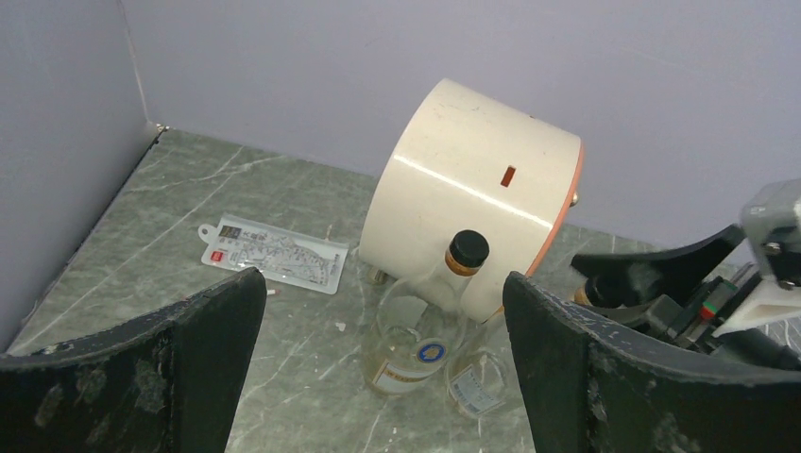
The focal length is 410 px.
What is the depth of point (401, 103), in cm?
58.2
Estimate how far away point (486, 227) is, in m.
0.379
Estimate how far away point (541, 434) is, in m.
0.110
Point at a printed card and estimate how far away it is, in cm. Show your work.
Position in the image: (268, 252)
Edge pixels: (198, 234), (342, 270)
Span in pixels = sqrt((342 - 198)^2 + (270 - 234)^2) = 148 px
True span ≈ 19.3 cm
Depth = focal length * true span / span in pixels = 410 * 19.3 / 148 = 53.5 cm
